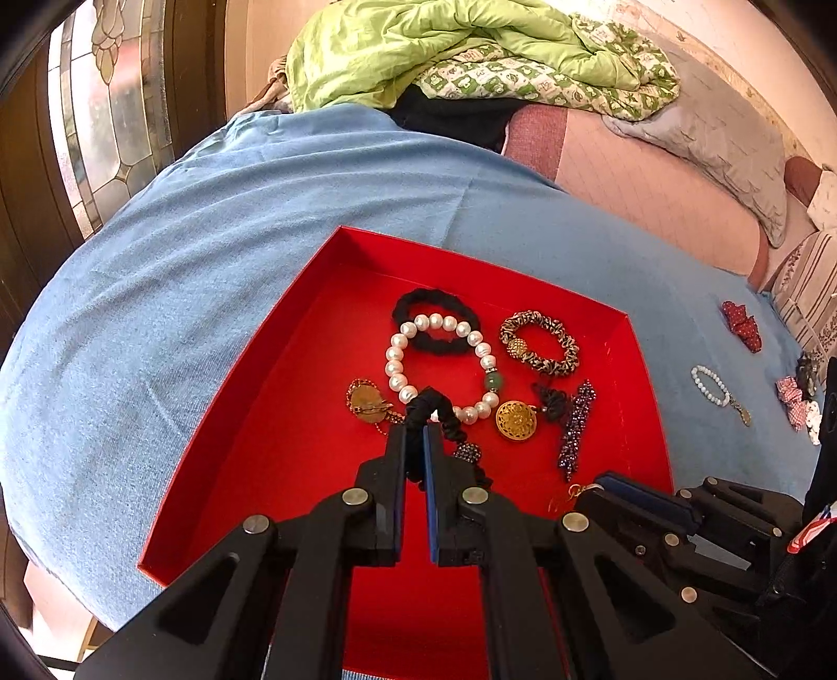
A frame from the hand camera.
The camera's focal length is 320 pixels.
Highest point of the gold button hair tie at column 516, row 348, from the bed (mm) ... 15
